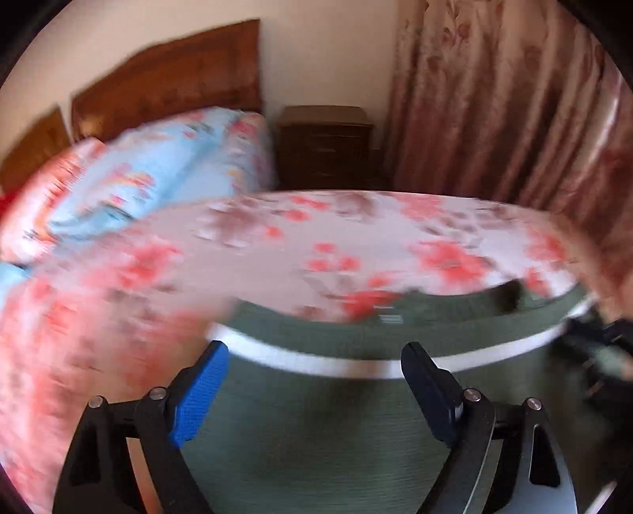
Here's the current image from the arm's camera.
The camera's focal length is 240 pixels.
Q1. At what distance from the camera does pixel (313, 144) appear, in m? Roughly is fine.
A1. around 1.08 metres

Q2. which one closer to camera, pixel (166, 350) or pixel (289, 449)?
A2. pixel (289, 449)

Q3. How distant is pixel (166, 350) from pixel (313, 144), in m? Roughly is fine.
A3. around 1.17 metres

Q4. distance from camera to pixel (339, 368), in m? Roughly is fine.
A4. around 0.12 metres

